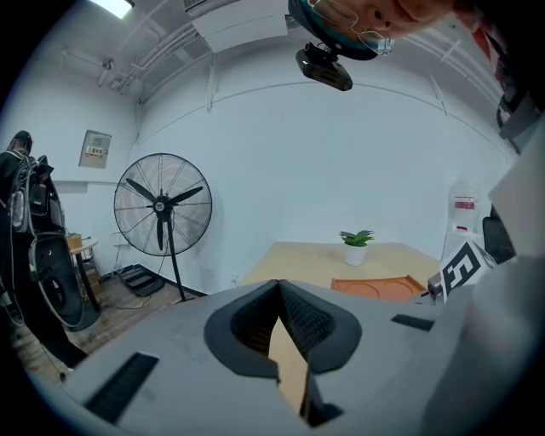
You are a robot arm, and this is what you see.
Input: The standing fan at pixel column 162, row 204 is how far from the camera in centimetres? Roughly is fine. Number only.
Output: 69
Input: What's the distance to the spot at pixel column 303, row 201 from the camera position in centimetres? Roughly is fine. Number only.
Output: 88
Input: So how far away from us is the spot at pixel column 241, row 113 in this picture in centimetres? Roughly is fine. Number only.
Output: 92
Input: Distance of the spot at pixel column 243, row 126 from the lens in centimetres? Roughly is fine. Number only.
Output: 92
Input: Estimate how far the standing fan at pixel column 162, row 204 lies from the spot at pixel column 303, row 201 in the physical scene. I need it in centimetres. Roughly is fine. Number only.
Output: 97
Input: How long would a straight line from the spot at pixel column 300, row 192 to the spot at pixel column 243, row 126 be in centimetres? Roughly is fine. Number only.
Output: 73
